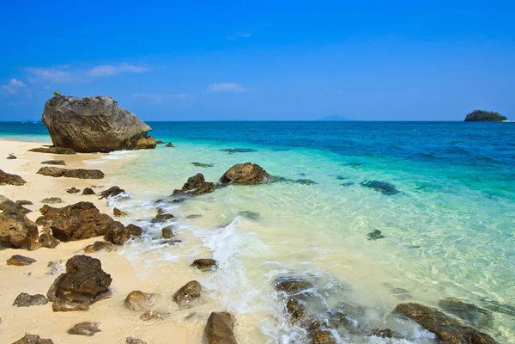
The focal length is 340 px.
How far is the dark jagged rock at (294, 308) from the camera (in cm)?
452.7
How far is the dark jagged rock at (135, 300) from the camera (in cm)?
454.7
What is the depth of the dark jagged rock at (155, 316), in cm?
431.6
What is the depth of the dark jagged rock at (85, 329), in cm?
391.2
